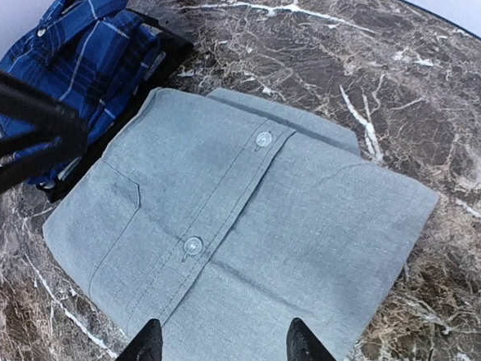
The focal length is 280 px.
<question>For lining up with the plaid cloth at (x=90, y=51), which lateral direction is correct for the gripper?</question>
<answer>left</answer>
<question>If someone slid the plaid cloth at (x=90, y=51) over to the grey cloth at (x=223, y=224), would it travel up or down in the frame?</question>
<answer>down</answer>
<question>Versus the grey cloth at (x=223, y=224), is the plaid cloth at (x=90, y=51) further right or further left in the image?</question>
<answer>left</answer>
